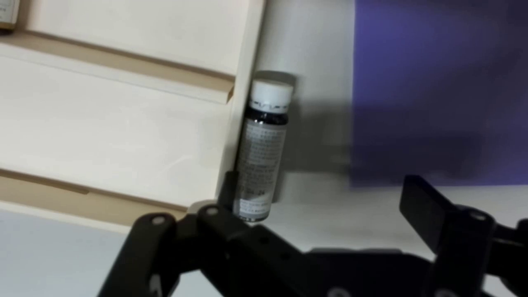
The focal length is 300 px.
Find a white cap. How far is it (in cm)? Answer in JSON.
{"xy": [272, 92], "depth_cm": 15.0}
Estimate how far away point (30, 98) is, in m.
0.173
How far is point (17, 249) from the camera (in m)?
0.209
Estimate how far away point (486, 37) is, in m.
0.154
